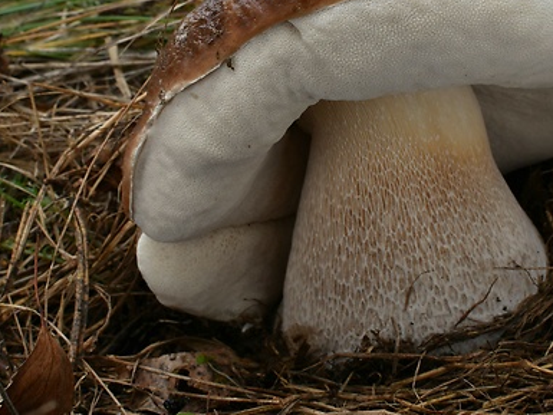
Q: For this photo, is the mushroom at x=369, y=124 or the white underside of cap closer to the camera?
A: the white underside of cap
Q: What is the true 3D distance from the white mushroom stem at x=402, y=226 to the white underside of cap at x=374, y=61? A rough figure will do. Spell it out.
A: sixty-seven millimetres
Q: the depth at the white mushroom stem at x=402, y=226? A rough figure will do. Spell it out.
A: three hundred twenty-four millimetres
Q: Give me the range from the camera to the spot at x=145, y=305. A rough figure will do. Spell it out.
A: three hundred seventy-nine millimetres
Q: If I'm looking through this camera, how far away is the spot at x=273, y=26? A rough figure will do. Spell it out.
A: two hundred seventy-three millimetres
Q: depth from camera for the spot at x=194, y=264
A rough figure will do. Spell it out.
A: three hundred forty-five millimetres
Q: What depth does the camera see the spot at x=513, y=131 at? A rough figure will do. Spell it out.
A: three hundred sixty-eight millimetres
